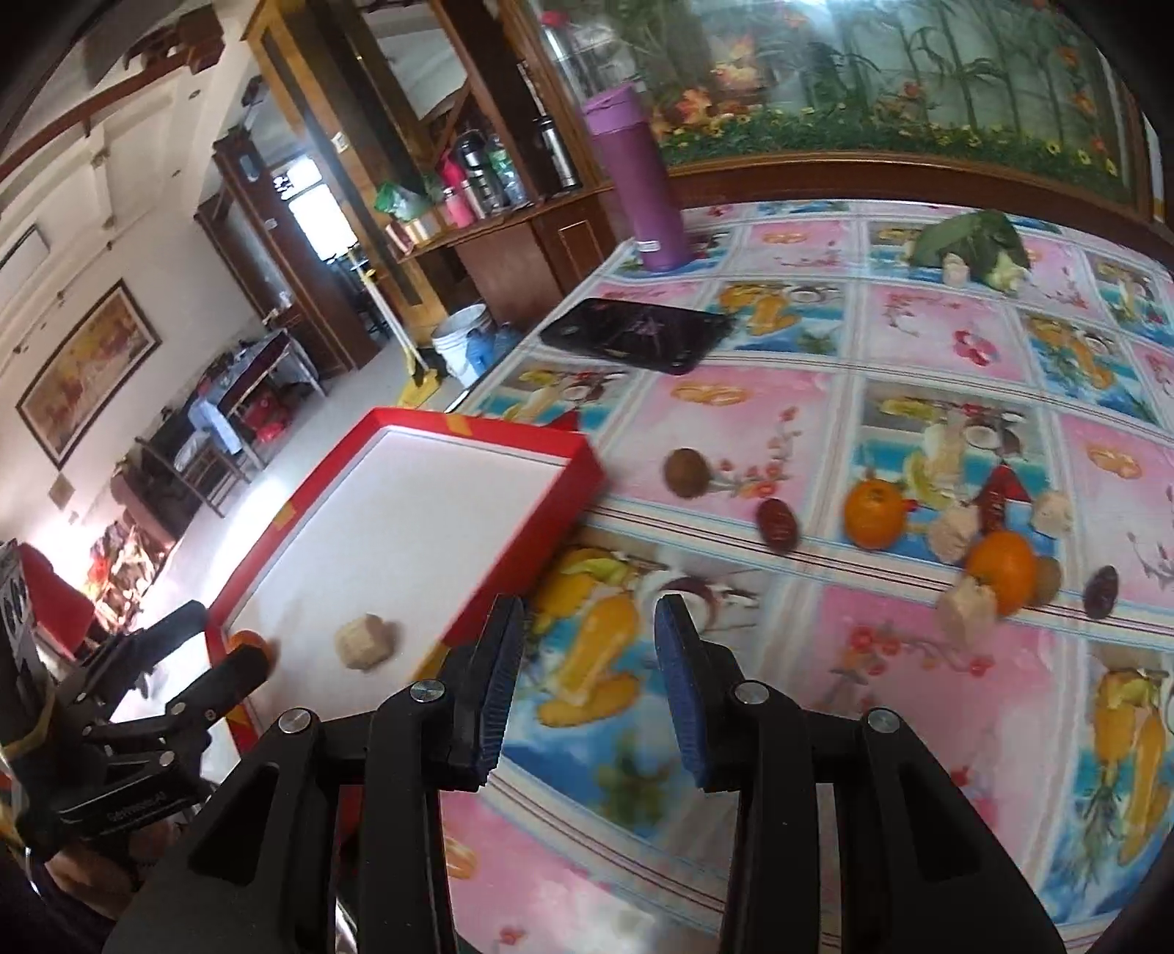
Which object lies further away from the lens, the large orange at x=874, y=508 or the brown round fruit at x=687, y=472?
the brown round fruit
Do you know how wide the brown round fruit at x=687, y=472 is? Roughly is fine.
roughly 3 cm
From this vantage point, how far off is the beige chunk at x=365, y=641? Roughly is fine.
roughly 20 cm
